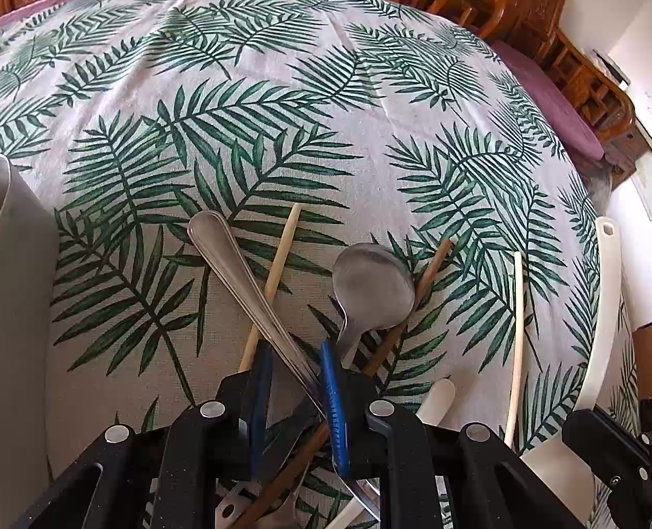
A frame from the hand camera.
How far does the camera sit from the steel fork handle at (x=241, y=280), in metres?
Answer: about 0.138 metres
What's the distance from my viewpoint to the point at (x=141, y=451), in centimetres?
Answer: about 6.1 centimetres
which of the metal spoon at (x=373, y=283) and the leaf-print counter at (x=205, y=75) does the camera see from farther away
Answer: the leaf-print counter
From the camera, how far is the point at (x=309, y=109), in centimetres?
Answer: about 19.7 centimetres
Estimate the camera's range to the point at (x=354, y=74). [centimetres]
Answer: about 23.0 centimetres
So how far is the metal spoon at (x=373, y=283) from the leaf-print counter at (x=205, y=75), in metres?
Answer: about 0.189 metres
